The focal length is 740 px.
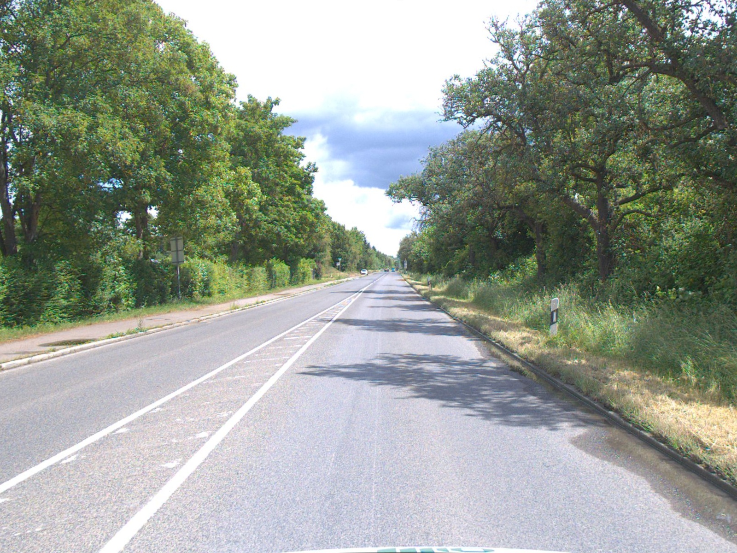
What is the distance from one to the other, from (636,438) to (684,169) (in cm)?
914

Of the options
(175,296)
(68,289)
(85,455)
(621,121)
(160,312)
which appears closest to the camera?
(85,455)

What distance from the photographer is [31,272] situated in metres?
22.8

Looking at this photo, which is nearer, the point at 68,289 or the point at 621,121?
the point at 621,121

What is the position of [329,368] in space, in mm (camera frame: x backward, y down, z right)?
(-11915, 1402, -628)

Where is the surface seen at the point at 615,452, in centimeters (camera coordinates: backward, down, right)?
(-655, 149, 220)

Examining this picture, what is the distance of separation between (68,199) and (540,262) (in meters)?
19.7

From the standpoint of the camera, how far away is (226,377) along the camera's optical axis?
36.2 feet

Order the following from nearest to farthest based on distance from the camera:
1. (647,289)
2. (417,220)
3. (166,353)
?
(166,353) < (647,289) < (417,220)

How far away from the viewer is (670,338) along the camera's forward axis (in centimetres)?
1290

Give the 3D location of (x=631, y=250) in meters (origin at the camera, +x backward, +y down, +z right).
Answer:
(-22.89, -0.78, 8.21)

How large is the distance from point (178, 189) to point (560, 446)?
26.0 metres

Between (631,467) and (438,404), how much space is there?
3043 mm

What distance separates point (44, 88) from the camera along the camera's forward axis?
21524 mm

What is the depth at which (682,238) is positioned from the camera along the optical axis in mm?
17071

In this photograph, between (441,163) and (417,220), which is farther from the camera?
(417,220)

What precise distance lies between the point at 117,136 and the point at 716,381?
689 inches

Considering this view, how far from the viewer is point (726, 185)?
13074 millimetres

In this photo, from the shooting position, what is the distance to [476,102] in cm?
2183

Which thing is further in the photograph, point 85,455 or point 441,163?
point 441,163

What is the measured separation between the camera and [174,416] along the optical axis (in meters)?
8.02

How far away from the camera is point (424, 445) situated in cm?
673

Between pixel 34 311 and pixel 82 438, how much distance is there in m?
16.7
